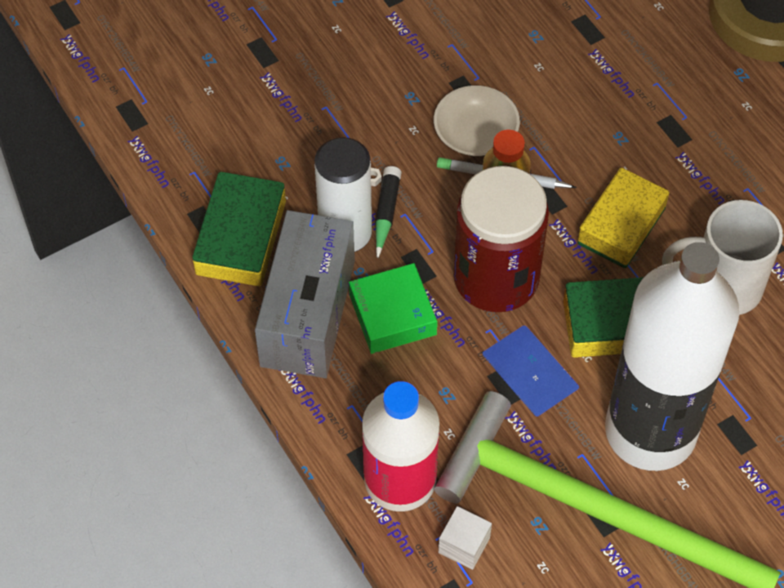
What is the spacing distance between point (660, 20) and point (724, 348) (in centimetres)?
56.4

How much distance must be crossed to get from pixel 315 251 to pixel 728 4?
21.65 inches

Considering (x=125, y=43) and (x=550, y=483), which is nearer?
(x=550, y=483)

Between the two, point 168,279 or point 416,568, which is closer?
point 416,568

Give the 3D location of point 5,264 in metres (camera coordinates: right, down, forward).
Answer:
(-0.589, -0.045, 2.716)

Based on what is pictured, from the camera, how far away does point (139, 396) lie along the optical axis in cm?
260.3

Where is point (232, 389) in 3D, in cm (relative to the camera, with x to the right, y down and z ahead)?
(-23.4, 14.0, 260.8)

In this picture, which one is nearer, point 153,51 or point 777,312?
point 777,312

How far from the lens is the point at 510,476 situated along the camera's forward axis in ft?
5.42

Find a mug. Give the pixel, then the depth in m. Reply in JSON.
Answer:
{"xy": [741, 242], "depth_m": 1.762}

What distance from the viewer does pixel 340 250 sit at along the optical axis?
5.591 ft

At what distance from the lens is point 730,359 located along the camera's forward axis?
1.73 m

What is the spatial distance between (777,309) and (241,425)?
1.03 metres

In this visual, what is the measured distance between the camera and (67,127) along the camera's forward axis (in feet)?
8.22

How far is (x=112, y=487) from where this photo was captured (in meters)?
2.53

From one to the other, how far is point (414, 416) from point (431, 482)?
0.12m

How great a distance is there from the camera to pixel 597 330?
5.600 feet

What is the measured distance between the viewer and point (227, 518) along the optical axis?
2.51 m

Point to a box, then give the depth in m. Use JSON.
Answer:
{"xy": [305, 294], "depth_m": 1.680}
